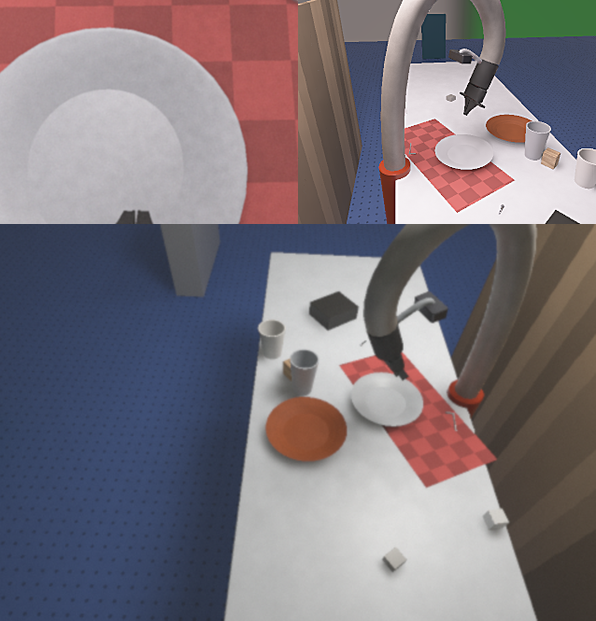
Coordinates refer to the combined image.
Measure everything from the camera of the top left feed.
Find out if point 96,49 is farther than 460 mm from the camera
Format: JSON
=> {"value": false}
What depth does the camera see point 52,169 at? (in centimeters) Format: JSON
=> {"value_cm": 29.2}
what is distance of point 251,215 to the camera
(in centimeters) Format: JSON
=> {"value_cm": 29.1}
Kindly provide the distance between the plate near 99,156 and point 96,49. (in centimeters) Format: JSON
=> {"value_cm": 7.2}
